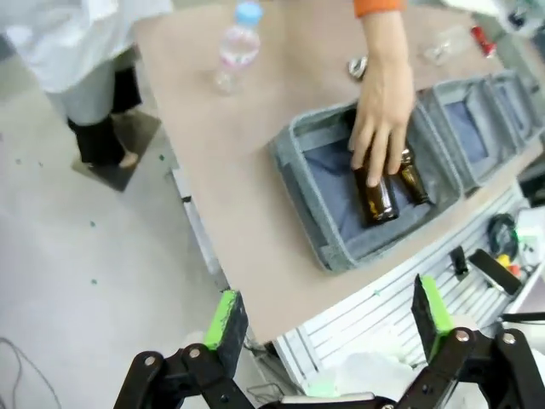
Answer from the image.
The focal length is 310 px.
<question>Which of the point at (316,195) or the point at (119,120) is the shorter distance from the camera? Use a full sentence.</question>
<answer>Between the point at (316,195) and the point at (119,120), the one closer to the camera is the point at (316,195).</answer>
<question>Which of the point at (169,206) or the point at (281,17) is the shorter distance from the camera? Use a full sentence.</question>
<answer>Between the point at (169,206) and the point at (281,17), the one closer to the camera is the point at (281,17).</answer>
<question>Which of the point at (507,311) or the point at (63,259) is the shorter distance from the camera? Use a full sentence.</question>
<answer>Between the point at (507,311) and the point at (63,259), the one closer to the camera is the point at (507,311).</answer>
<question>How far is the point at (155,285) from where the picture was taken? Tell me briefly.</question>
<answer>The point at (155,285) sits 116.2 centimetres from the camera.</answer>
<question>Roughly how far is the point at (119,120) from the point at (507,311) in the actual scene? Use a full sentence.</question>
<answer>The vector from the point at (119,120) to the point at (507,311) has a length of 167.8 centimetres.</answer>
